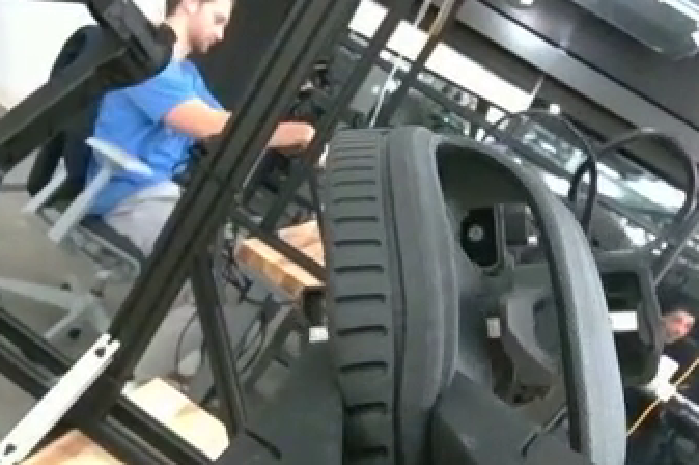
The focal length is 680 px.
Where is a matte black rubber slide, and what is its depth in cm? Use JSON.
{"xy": [388, 258], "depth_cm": 10.1}
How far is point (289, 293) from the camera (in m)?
1.73
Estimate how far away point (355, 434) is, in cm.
8.6
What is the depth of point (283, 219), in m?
1.99
